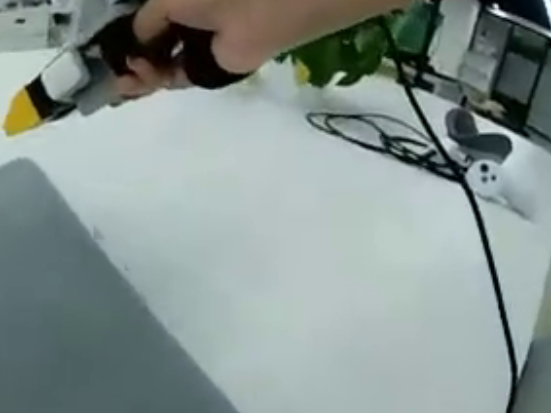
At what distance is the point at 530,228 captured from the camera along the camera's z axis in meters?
0.554

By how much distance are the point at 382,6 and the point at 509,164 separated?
89.6cm

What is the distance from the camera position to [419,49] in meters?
1.769

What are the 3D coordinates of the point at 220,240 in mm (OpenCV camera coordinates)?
(-43, 27, 326)

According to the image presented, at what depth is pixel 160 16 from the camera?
201mm

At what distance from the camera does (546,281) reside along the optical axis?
0.417m

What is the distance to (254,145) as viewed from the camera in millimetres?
538

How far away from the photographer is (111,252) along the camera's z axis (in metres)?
0.278

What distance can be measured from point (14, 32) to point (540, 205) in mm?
2777

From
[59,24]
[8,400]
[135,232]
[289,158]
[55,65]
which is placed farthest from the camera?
[59,24]

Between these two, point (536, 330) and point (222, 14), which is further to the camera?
point (536, 330)

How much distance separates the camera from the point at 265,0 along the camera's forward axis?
0.581 ft

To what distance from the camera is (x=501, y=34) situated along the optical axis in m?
5.447

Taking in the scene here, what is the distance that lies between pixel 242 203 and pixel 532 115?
666.6 centimetres

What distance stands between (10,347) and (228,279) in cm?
15.3

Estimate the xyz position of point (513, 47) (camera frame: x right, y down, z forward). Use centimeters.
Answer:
(382.4, -259.4, 545.2)

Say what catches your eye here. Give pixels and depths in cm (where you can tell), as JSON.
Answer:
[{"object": "white tabletop", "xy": [289, 240], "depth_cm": 35.1}, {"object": "cable", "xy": [483, 236]}]

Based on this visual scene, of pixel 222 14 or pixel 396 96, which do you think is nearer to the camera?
pixel 222 14
